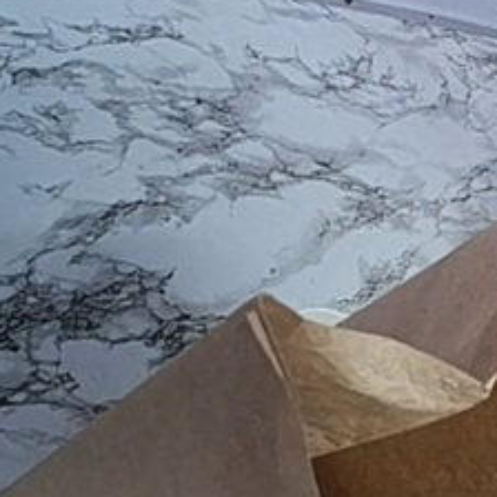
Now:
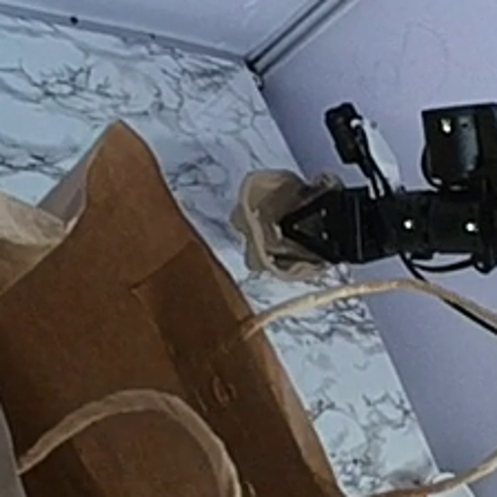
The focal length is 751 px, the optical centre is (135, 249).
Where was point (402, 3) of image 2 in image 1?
out of view
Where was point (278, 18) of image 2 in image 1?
out of view
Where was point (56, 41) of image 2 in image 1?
[332, 24]
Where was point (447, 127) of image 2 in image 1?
moved
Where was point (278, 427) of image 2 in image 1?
out of view
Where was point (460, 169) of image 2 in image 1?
moved
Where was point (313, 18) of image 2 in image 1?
out of view
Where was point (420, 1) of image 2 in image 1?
out of view
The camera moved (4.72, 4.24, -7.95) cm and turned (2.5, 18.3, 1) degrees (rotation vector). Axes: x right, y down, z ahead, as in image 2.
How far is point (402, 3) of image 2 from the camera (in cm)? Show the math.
Same point in image 1: out of view, so can't triangulate
Estimated depth: about 94.5 cm
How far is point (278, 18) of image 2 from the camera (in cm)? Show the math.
Same point in image 1: out of view, so can't triangulate
Estimated depth: about 103.3 cm
